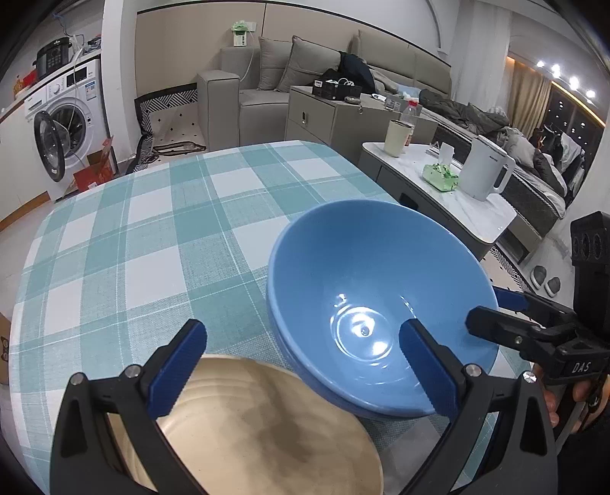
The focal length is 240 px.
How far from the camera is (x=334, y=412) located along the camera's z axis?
0.138 metres

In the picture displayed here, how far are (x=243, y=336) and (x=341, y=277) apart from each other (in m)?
0.105

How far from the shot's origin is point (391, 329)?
0.639 ft

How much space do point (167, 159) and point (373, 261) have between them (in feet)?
5.151

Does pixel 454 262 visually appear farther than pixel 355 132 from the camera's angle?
No

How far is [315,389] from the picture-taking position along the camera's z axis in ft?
0.335

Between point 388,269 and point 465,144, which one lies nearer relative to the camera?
point 388,269

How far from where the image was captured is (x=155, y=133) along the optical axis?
148.7 cm

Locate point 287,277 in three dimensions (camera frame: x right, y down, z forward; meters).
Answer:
(-0.010, 0.016, 0.151)

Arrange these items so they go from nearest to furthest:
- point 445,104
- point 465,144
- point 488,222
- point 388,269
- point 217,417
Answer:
point 217,417 → point 388,269 → point 488,222 → point 465,144 → point 445,104

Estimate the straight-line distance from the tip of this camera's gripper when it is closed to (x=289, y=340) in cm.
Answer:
3.0

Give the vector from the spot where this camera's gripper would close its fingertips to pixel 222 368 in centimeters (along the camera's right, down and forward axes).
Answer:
(-5.7, 4.6, 1.3)

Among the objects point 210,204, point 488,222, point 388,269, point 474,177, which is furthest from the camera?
point 474,177

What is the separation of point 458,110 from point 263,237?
237.2cm

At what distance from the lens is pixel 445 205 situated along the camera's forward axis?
23.27 inches

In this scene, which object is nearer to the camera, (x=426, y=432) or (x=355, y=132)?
(x=426, y=432)

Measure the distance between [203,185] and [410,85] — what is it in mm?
2902

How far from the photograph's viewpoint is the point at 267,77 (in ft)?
4.488

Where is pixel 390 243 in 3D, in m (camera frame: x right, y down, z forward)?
(0.080, -0.009, 0.203)

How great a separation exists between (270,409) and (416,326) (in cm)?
12.3

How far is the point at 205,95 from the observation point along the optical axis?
3.247 ft

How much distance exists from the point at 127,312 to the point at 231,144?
1.307 m

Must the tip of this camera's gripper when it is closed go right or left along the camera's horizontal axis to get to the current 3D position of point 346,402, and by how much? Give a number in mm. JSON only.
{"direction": "right", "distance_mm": 19}

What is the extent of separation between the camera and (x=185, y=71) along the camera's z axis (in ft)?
4.068

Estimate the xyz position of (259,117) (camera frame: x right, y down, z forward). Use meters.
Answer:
(-0.258, -0.791, 1.185)

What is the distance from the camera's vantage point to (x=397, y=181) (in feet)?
2.326

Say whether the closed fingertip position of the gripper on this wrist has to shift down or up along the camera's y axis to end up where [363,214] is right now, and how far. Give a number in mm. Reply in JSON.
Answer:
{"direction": "up", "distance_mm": 68}
